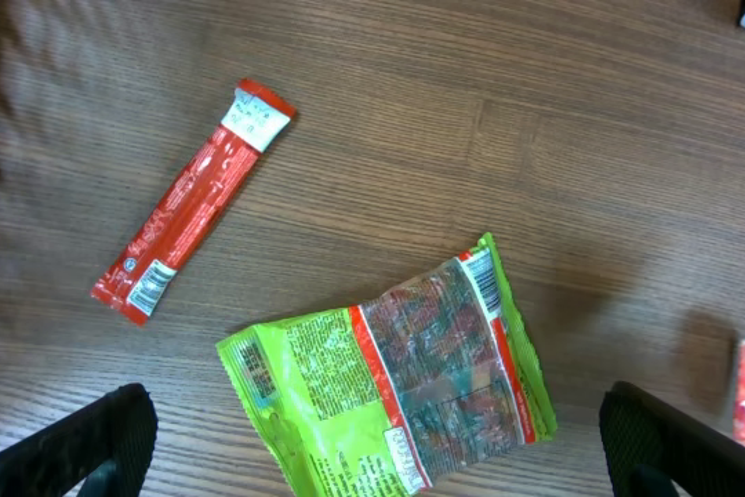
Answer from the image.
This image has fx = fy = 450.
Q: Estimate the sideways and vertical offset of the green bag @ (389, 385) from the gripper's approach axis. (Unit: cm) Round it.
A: 1 cm right, 12 cm down
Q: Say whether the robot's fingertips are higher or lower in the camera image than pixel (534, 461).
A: higher
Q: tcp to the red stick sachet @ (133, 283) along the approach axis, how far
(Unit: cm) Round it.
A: 15 cm
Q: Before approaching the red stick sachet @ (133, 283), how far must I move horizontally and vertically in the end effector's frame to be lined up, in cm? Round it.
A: 14 cm left, 6 cm down
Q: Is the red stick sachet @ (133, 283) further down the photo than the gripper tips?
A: no
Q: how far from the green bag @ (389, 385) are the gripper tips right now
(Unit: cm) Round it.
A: 17 cm
